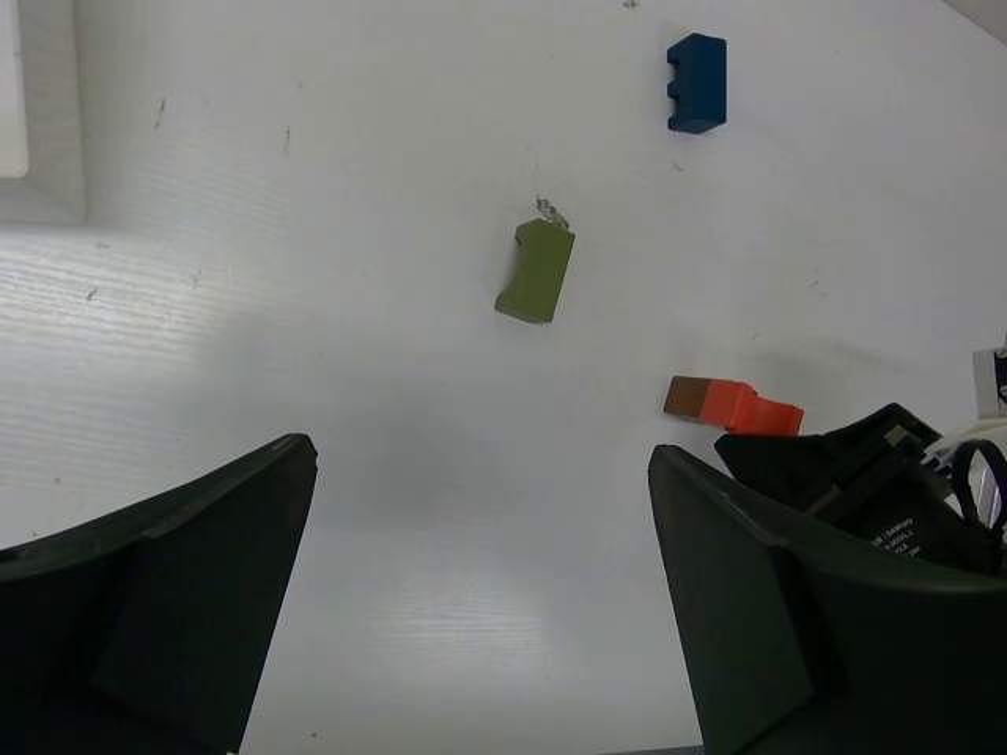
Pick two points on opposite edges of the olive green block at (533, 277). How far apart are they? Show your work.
True size ≈ 6.3 cm
Edges: (521, 320), (549, 223)
Size in pixels = √((549 - 521)² + (320 - 223)²) = 101 px
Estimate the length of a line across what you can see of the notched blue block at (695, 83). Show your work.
True size ≈ 3.7 cm
Edges: (672, 83), (726, 83)
Size in pixels = 726 - 672 = 54 px
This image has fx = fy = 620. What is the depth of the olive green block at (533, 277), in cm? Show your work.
Distance from the camera = focal length · true size / size in pixels = 620 · 6.3 / 101 = 38.7 cm
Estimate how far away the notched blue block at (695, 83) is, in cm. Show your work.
Distance from the camera = focal length · true size / size in pixels = 620 · 3.7 / 54 = 42.5 cm
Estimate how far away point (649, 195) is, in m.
0.454
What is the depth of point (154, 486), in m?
0.336
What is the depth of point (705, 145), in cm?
47.2
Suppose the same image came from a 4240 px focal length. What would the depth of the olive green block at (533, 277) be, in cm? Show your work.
Distance from the camera = focal length · true size / size in pixels = 4240 · 6.3 / 101 = 264.5 cm
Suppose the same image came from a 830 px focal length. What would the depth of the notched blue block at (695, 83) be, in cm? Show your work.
Distance from the camera = focal length · true size / size in pixels = 830 · 3.7 / 54 = 56.9 cm
